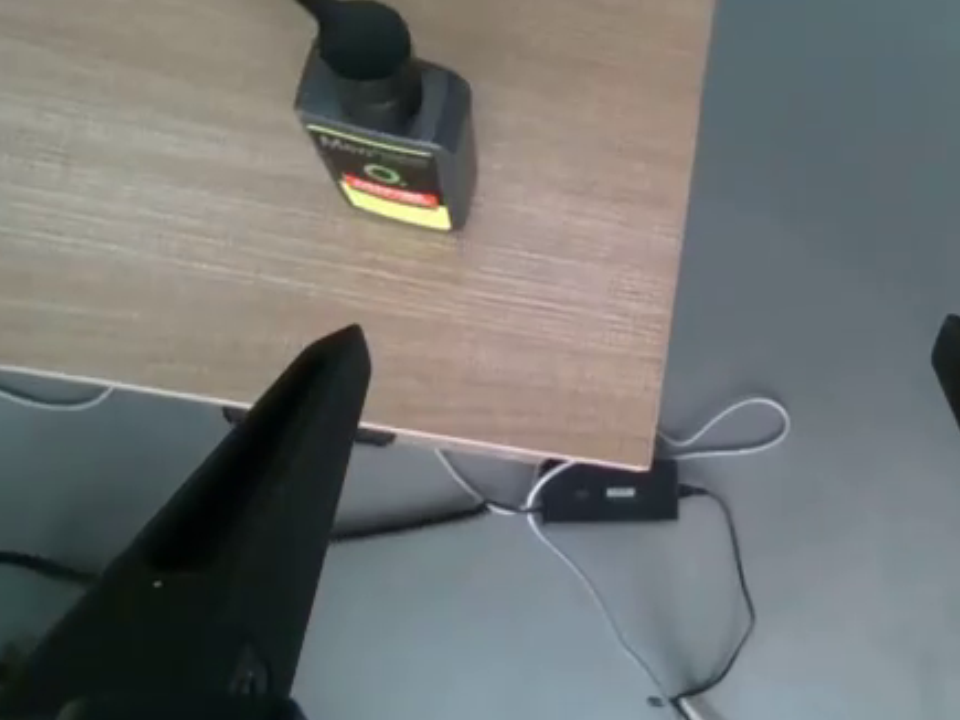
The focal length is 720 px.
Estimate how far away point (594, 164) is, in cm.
39.3
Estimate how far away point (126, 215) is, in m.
0.358
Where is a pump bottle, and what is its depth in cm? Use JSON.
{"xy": [385, 131], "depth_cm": 27.4}
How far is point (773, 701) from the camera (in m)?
1.109
